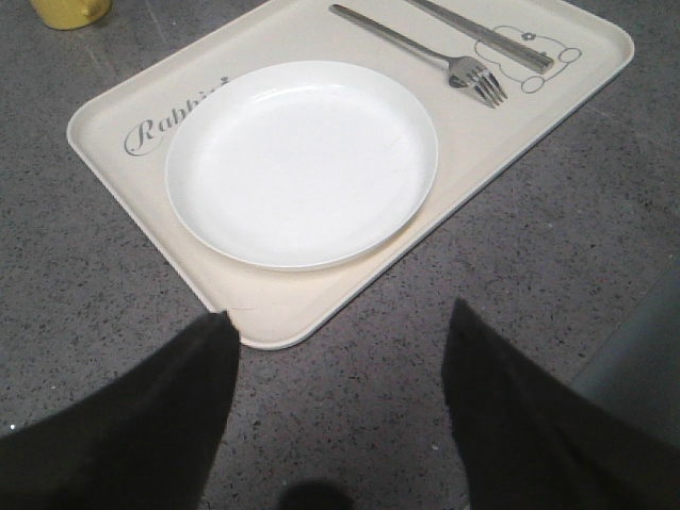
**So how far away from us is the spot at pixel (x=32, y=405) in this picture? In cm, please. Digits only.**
29.4

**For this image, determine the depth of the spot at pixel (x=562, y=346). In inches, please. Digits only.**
11.4

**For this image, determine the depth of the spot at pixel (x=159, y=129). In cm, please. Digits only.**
39.8

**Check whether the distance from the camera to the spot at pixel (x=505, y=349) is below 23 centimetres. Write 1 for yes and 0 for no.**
1

